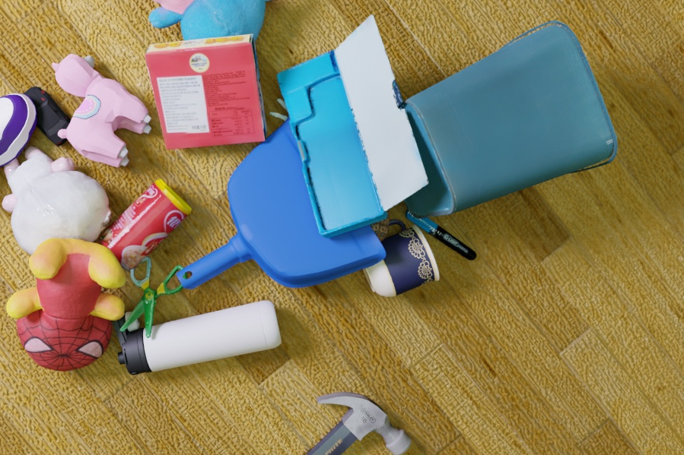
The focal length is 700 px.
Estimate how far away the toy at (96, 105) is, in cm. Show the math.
Edge pixels: (61, 60), (146, 134)
Actual size ≈ 15.6 cm
Size in pixels = √((146 − 61)² + (134 − 60)²) = 113 px
Distance = focal length × actual size ÷ size in pixels = 700 × 15.6 ÷ 113 = 96.6 cm
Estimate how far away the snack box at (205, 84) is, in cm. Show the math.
Edge pixels: (153, 95), (259, 83)
Actual size ≈ 14.5 cm
Size in pixels = √((259 − 153)² + (95 − 83)²) = 107 px
Distance = focal length × actual size ÷ size in pixels = 700 × 14.5 ÷ 107 = 94.9 cm
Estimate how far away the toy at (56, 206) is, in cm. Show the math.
Edge pixels: (2, 201), (108, 201)
Actual size ≈ 14.8 cm
Size in pixels = 108 − 2 = 106 px
Distance = focal length × actual size ÷ size in pixels = 700 × 14.8 ÷ 106 = 97.7 cm
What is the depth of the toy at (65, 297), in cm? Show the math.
Edge pixels: (63, 238), (63, 371)
Actual size ≈ 17.9 cm
Size in pixels = 371 − 238 = 133 px
Distance = focal length × actual size ÷ size in pixels = 700 × 17.9 ÷ 133 = 94.2 cm
